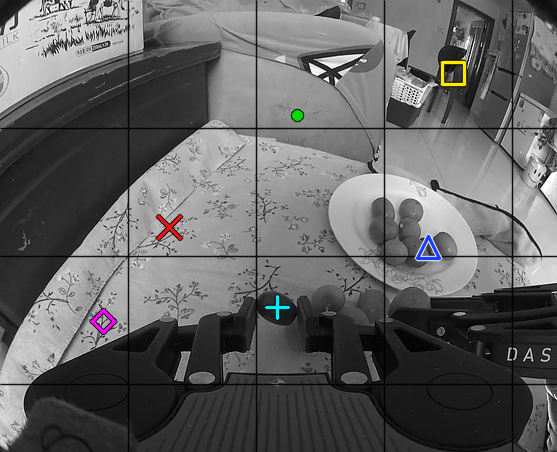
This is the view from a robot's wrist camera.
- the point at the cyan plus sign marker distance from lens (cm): 14.1
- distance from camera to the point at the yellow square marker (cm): 161.2
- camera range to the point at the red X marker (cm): 28.1
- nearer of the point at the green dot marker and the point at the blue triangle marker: point at the blue triangle marker
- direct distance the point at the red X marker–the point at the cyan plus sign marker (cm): 19.4
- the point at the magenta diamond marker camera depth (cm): 19.3
